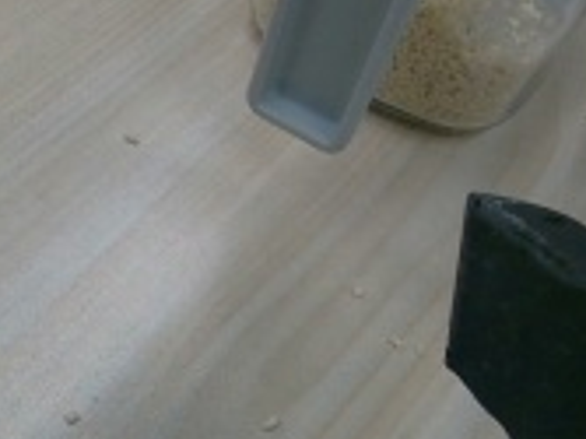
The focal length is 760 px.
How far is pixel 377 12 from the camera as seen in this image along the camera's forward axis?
5.14 inches

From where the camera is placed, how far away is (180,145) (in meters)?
0.17

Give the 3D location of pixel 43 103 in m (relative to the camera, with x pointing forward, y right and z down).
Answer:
(0.172, -0.059, -0.027)

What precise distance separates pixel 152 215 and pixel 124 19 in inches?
2.44

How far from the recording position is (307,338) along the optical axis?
154mm

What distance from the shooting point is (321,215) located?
0.17m

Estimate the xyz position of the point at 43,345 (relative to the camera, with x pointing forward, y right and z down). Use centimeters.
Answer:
(13.9, -4.7, 2.4)

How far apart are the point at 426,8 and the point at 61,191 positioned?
0.280ft

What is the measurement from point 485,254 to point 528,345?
12 mm

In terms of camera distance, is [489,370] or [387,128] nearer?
[489,370]

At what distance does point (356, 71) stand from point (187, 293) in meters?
0.05

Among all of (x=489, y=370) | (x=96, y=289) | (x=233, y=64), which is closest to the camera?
(x=489, y=370)

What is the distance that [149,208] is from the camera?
0.16 meters

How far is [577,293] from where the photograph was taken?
8.3 centimetres

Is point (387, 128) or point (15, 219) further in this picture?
point (387, 128)

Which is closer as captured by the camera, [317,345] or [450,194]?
[317,345]

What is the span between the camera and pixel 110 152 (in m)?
0.17

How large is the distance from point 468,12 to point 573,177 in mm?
54

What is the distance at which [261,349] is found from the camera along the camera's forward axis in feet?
0.49

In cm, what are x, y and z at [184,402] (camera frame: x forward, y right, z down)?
(14.0, -2.0, 3.4)

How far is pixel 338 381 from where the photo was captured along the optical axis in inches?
5.92

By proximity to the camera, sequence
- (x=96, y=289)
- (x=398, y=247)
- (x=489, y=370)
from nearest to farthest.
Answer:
(x=489, y=370)
(x=96, y=289)
(x=398, y=247)

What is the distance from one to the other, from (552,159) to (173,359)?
0.349 feet
